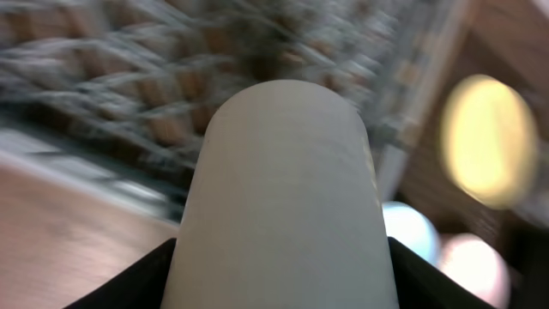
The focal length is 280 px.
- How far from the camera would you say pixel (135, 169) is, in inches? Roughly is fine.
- Looks like 10 in.
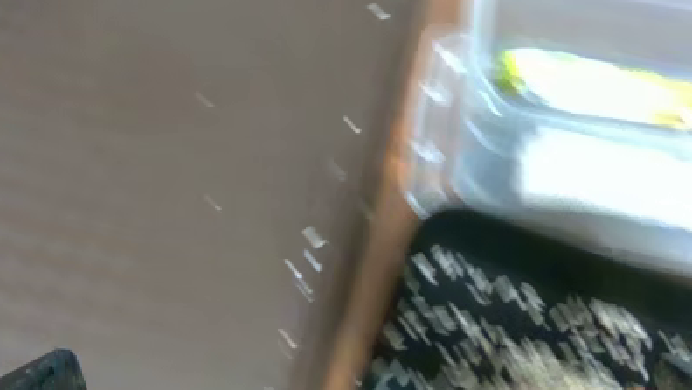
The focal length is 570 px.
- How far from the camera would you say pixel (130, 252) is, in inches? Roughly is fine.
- Looks like 12 in.
